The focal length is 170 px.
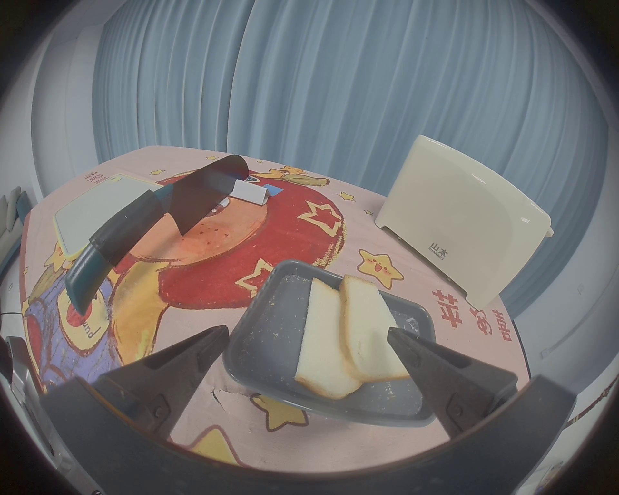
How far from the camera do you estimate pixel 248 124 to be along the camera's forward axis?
0.811m

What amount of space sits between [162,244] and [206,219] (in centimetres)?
6.4

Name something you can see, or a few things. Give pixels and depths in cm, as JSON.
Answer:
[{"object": "plate", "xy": [270, 335], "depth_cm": 10.7}, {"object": "bread", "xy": [345, 337], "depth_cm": 10.1}]

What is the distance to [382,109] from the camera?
2.025 ft

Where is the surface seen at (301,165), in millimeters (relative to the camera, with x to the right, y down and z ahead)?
(-42, -474, 904)

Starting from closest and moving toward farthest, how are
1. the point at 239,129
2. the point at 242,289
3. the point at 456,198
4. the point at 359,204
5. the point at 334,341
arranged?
the point at 334,341
the point at 242,289
the point at 456,198
the point at 359,204
the point at 239,129

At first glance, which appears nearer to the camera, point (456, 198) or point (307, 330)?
point (307, 330)

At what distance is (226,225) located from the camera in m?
0.192

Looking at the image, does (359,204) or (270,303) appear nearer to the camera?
(270,303)

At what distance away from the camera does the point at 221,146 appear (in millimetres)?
900

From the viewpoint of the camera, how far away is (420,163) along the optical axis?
0.614ft

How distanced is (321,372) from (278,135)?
1.055m

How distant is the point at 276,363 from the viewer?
94 mm

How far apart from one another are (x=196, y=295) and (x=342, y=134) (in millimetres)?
910

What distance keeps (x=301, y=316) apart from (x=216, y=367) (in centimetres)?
7.0

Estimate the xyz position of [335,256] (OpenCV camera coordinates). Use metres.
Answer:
(0.030, 0.010, 0.193)

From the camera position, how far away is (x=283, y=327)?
114mm

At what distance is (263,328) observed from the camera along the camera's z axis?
109 mm
